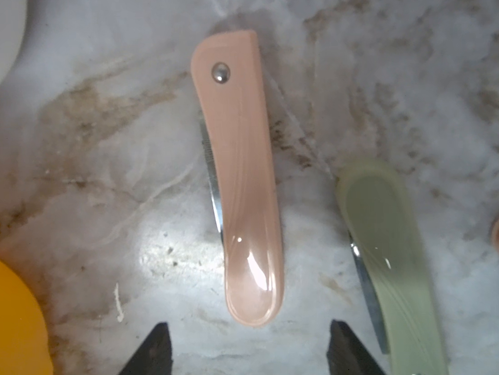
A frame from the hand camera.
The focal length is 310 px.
<question>How far away from the fingertips is the folded pink knife at [240, 186] in cm? Answer in a sentence.</question>
<answer>It measures 4.6 cm.</answer>
